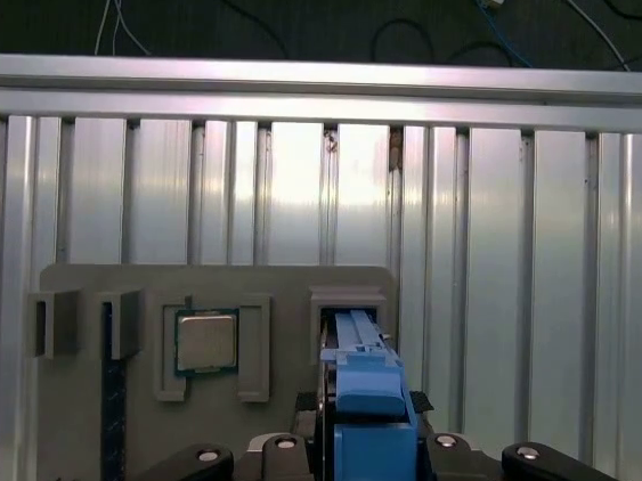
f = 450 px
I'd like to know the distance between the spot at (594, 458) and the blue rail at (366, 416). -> 232 millimetres.
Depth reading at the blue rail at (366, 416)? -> 118 millimetres.
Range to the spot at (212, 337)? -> 255 millimetres.
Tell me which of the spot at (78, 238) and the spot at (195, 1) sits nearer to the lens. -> The spot at (78, 238).
